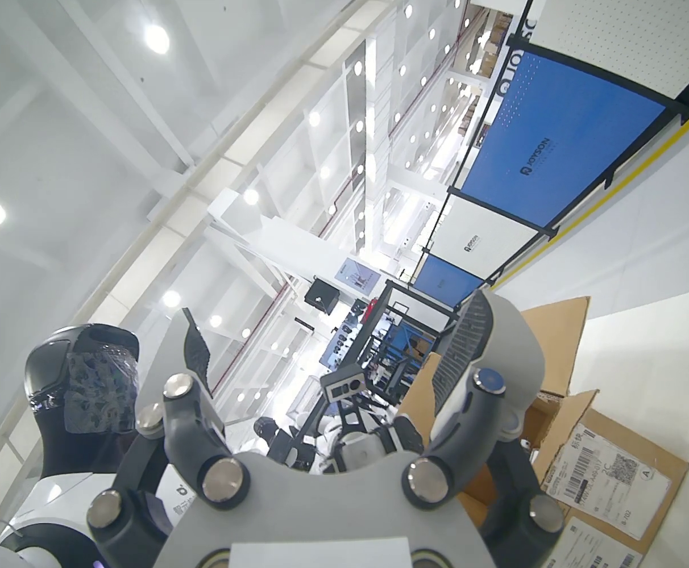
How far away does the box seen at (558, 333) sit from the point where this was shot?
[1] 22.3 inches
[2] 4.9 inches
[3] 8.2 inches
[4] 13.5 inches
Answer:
4
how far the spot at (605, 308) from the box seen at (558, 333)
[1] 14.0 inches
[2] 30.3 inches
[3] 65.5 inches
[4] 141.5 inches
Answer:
3
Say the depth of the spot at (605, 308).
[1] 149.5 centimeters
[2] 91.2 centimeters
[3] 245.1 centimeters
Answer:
1
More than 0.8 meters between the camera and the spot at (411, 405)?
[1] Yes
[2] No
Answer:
2
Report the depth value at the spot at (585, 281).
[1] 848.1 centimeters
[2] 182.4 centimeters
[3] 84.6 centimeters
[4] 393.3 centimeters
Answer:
2
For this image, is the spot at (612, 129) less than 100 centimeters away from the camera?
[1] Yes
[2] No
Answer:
2
